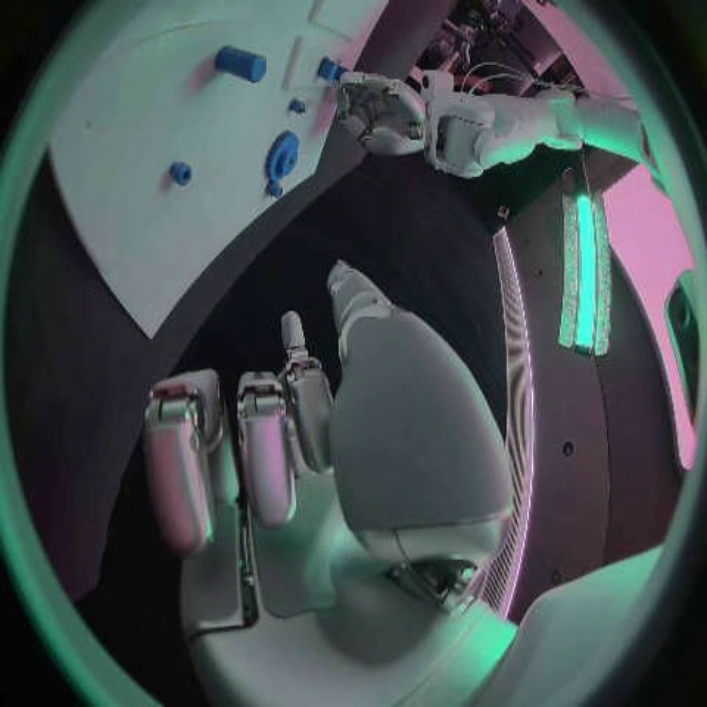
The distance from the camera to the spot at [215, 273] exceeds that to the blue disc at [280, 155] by 5.3 cm.
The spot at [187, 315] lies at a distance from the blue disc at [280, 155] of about 22.3 cm.
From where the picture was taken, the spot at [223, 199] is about 17.5 cm away.
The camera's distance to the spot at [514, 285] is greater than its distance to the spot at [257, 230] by 123.3 cm.
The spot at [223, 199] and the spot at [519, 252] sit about 260.7 cm from each other.
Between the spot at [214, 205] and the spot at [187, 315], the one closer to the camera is the spot at [214, 205].
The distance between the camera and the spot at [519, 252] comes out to 160.4 cm.
